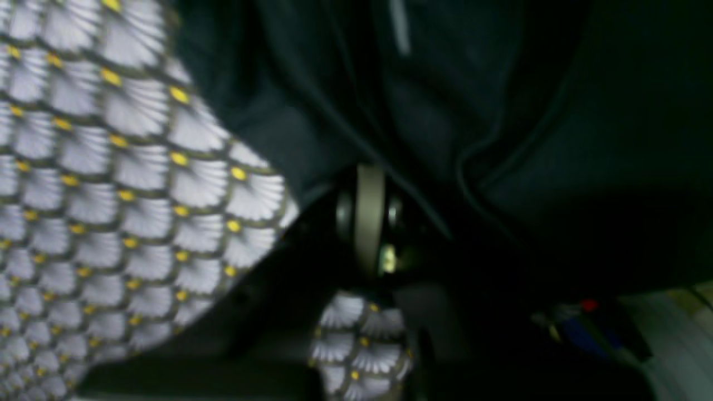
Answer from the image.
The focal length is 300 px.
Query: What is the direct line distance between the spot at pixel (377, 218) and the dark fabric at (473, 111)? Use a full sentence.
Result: The 3D distance between the spot at pixel (377, 218) and the dark fabric at (473, 111) comes to 52 mm.
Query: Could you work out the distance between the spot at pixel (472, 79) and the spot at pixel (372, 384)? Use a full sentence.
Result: The segment joining the spot at pixel (472, 79) and the spot at pixel (372, 384) has a length of 178 mm.
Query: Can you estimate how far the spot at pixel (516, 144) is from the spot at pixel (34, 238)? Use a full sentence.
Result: Between the spot at pixel (34, 238) and the spot at pixel (516, 144), the distance is 242 mm.
